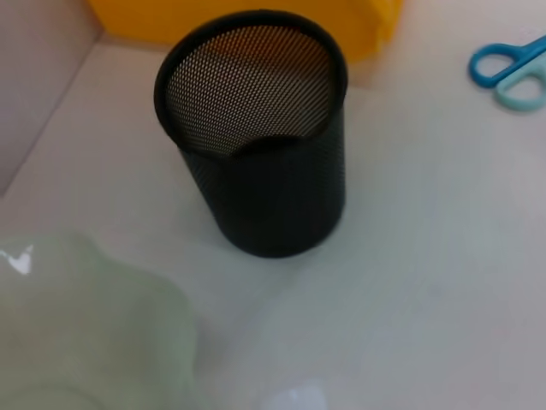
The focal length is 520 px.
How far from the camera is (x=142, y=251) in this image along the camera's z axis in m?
0.304

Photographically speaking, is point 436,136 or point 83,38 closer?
point 436,136

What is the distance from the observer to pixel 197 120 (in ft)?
0.882

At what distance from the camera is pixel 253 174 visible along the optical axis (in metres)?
0.211

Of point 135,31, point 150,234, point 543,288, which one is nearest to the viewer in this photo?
point 543,288

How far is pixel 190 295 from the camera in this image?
287mm

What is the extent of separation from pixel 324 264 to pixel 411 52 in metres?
0.161

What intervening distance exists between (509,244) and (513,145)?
0.209ft

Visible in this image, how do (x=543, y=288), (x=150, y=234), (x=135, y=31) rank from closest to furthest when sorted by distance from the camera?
(x=543, y=288) < (x=150, y=234) < (x=135, y=31)

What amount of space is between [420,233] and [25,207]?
0.241m

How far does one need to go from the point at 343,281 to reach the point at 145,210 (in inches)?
5.01

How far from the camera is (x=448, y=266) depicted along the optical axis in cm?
27.5

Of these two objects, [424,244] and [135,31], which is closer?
[424,244]

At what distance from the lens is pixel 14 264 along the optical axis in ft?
0.863

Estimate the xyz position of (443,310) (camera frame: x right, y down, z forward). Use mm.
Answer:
(86, 53, 265)

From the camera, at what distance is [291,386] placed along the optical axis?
0.843 ft

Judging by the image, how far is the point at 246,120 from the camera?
0.984 feet

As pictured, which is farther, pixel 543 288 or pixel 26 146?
pixel 26 146

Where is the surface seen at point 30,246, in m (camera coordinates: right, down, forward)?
(-0.121, 0.021, 0.262)

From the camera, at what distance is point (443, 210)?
291 millimetres

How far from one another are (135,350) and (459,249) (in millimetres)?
176

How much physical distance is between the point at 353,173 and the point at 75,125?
192 millimetres

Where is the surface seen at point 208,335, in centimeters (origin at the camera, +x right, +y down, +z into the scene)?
(-3.4, 6.9, 27.5)
